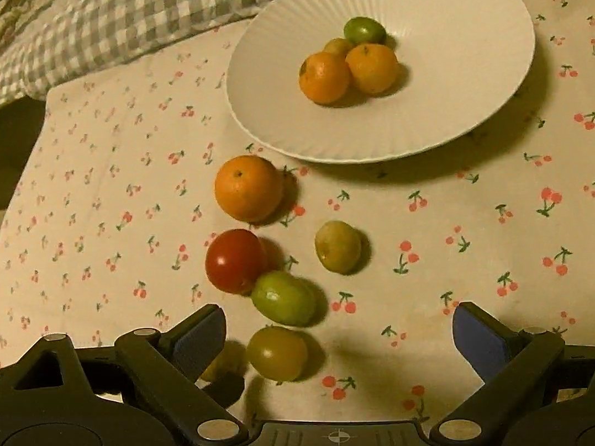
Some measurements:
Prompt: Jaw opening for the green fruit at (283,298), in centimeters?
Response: 3.5 cm

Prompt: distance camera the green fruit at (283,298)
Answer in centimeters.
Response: 21.0 cm

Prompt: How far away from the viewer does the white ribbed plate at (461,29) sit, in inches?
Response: 10.6 in

